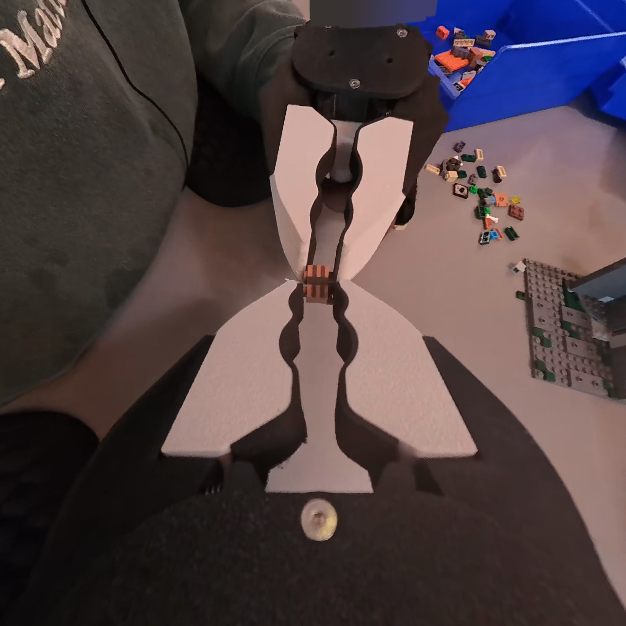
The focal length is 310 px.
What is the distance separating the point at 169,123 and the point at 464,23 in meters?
0.52

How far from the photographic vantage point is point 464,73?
412mm

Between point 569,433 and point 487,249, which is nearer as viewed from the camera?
point 569,433

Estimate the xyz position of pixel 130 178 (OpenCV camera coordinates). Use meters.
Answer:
(-0.117, -0.088, 0.197)

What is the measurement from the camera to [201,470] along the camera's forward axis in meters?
0.06

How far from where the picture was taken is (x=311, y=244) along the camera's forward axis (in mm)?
144

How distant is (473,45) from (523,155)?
22.3cm

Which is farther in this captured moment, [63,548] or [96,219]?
[96,219]

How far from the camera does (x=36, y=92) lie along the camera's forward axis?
0.451 feet

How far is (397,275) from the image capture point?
0.28 m

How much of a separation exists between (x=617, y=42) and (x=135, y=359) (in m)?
0.60

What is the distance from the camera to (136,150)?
0.20 meters

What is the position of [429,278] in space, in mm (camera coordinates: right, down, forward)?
(111, -34, 288)

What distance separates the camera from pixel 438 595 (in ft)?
0.14

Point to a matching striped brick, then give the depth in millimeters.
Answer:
[316,273], 142 millimeters

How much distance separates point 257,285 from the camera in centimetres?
25.6

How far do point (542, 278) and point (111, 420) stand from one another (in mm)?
396
